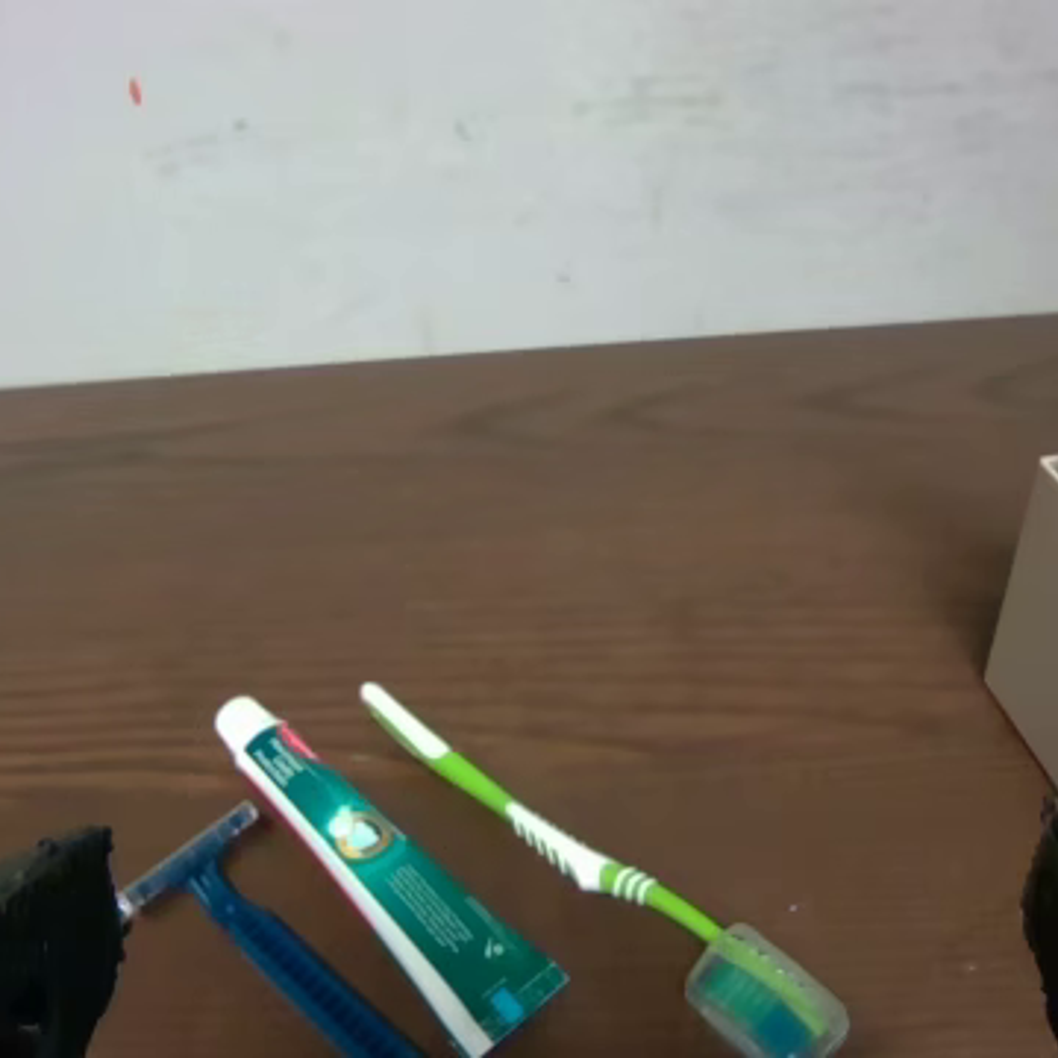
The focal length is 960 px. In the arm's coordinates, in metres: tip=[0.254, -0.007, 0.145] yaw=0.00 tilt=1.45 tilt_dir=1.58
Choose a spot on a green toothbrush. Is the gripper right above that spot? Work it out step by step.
Green toothbrush: pixel (765, 1003)
Where the gripper would land: below the image
Gap right in the image ≈ 0.049 m
Gap up in the image ≈ 0.072 m
Image right, in the arm's axes = (cos(yaw), sin(yaw)) = (cos(0.00), sin(0.00)) = (1.000, 0.000)
Image up, in the arm's axes = (-sin(yaw), cos(yaw)) = (0.000, 1.000)
Move = gap right × image right + gap up × image up = 0.049 × (1.000, 0.000) + 0.072 × (0.000, 1.000) = (0.049, 0.072) m
Target = tip + move = (0.254, -0.007) + (0.049, 0.072) = (0.303, 0.065) m
Length of the move = √(0.049² + 0.072²) = 0.087 m
Lined up (within 0.02 m)? 0.087 ≥ 0.02, so no
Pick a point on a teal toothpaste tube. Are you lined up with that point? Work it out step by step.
Teal toothpaste tube: pixel (483, 980)
Where the gripper would land: below the image
Gap right in the image ≈ -0.022 m
Gap up in the image ≈ 0.083 m
Image right, in the arm's axes = (cos(yaw), sin(yaw)) = (cos(0.00), sin(0.00)) = (1.000, 0.000)
Image up, in the arm's axes = (-sin(yaw), cos(yaw)) = (0.000, 1.000)
Move = gap right × image right + gap up × image up = -0.022 × (1.000, 0.000) + 0.083 × (0.000, 1.000) = (-0.022, 0.083) m
Target = tip + move = (0.254, -0.007) + (-0.022, 0.083) = (0.232, 0.076) m
Length of the move = √((-0.022)² + 0.083²) = 0.086 m
Lined up (within 0.02 m)? 0.086 ≥ 0.02, so no
